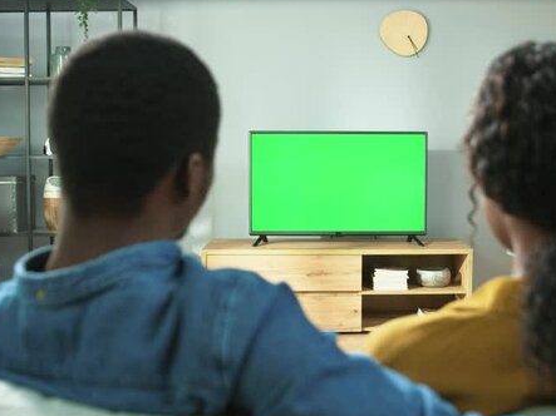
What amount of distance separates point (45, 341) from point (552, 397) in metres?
0.46

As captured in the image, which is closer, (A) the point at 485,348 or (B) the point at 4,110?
(A) the point at 485,348

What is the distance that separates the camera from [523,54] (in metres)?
0.68

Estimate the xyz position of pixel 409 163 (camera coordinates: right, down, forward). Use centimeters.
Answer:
(75, -25, 421)

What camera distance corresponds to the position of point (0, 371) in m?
0.70

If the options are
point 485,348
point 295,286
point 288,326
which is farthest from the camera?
point 295,286

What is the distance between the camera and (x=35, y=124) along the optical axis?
4665 millimetres

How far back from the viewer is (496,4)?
4.51 metres

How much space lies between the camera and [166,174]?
73 centimetres

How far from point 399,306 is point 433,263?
0.33m

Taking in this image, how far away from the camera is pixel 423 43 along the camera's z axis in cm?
448

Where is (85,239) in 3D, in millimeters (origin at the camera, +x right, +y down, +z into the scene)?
(-183, 31, 729)

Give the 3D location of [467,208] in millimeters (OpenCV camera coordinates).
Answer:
(1178, 4, 4559)

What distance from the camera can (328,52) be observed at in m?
4.55

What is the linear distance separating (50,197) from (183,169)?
12.2ft

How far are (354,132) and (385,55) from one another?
618 mm

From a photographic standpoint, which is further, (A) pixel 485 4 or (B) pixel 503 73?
(A) pixel 485 4

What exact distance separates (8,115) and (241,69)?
1440mm

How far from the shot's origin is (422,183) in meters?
4.19

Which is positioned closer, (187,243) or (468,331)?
(468,331)

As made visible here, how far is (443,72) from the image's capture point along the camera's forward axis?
450 centimetres

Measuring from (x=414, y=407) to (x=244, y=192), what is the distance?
13.4 feet

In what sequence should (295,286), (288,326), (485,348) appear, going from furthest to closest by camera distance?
1. (295,286)
2. (485,348)
3. (288,326)
